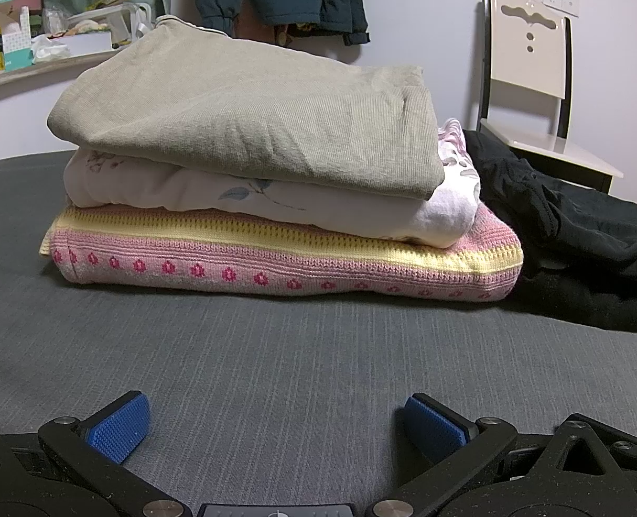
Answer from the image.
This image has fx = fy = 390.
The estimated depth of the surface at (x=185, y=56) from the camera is 21.5cm.
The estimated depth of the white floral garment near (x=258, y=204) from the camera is 17.5cm.
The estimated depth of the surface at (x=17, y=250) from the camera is 23.3cm.
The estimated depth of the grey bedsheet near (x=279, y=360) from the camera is 16.3cm.
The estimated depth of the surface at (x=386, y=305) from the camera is 19.8cm.
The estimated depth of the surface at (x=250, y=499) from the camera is 10.8cm.
